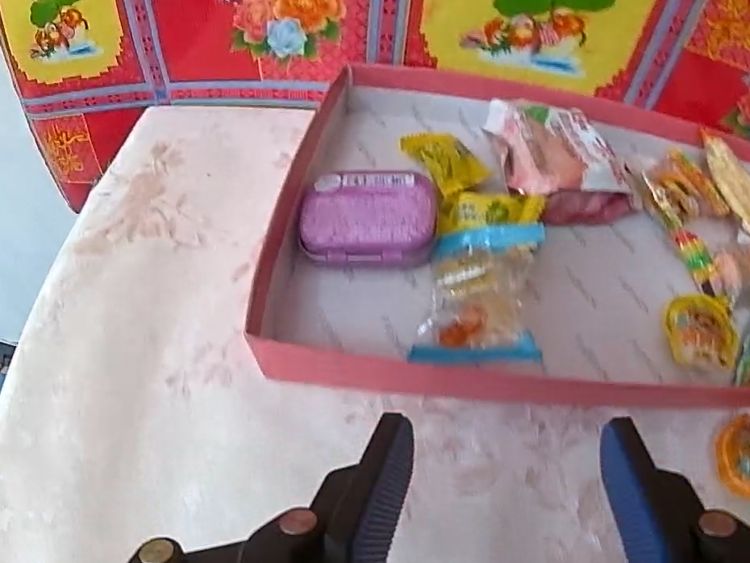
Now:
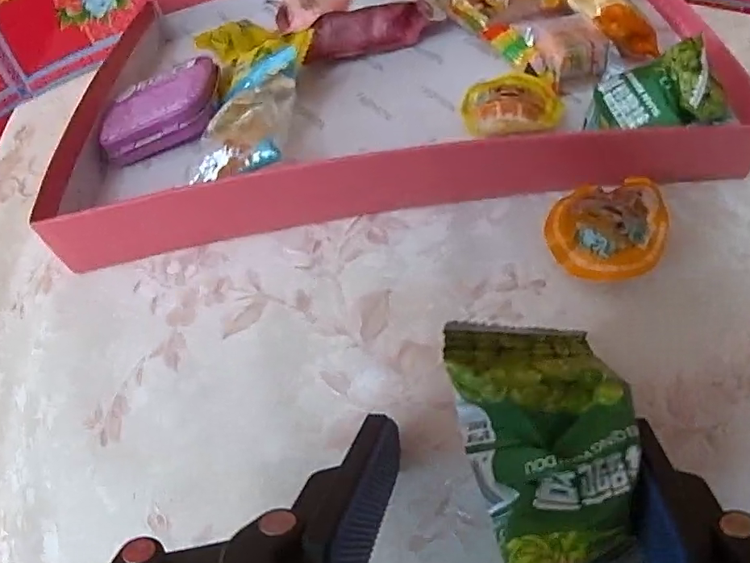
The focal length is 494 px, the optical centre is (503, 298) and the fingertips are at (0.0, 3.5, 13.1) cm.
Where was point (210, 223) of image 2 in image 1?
[447, 387]
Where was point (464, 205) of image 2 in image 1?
[654, 412]
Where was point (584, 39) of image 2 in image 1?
out of view
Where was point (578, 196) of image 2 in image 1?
[740, 425]
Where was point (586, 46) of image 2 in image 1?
out of view
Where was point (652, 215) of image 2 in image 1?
out of view
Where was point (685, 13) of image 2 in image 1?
out of view
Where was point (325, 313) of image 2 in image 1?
[550, 491]
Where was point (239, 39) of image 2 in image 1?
[458, 167]
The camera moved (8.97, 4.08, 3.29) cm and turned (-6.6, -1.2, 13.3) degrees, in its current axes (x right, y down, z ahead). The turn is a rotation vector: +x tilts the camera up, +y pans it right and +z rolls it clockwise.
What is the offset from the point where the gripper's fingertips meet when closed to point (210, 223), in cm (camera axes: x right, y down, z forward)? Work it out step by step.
Same point in image 1: (447, 387)
Lens distortion: too large to triangulate
Estimated depth ≈ 14.2 cm
Right of the camera ≈ -9.7 cm
Down from the camera ≈ -2.5 cm
Offset = (right, down, depth) - fingertips = (-9.7, -2.5, 14.2) - (0.0, 3.5, 13.1) = (-9.7, -6.0, 1.1) cm
Is that point where the fingertips would close? no
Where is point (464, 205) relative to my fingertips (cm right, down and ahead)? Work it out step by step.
Same point in image 1: (654, 412)
Lens distortion: small
Corrected for the turn = (654, 412) rotated by (6.6, 1.2, -13.3) degrees = (678, 316)
Parallax in x = 678 - 464 = 214 px
Pixels from centre = 678 - 503 = 175 px
Depth = (focal length × move right - pixels from centre × move ahead) / parallax = (494 × 8.97 - 175 × 3.29) / 214 = (4431.18 - 575.75) / 214 = 3855.43 / 214 = 18.0 cm
Right of the camera = (x - centre x) × depth / focal length = (464 - 503) × 18.0 / 494 = -1.4 cm
Down from the camera = (y - centre y) × depth / focal length = (205 - 298) × 18.0 / 494 = -3.4 cm
Offset = (right, down, depth) - fingertips = (-1.4, -3.4, 18.0) - (0.0, 3.5, 13.1) = (-1.4, -6.9, 4.9) cm
Is that point where the fingertips would close? no
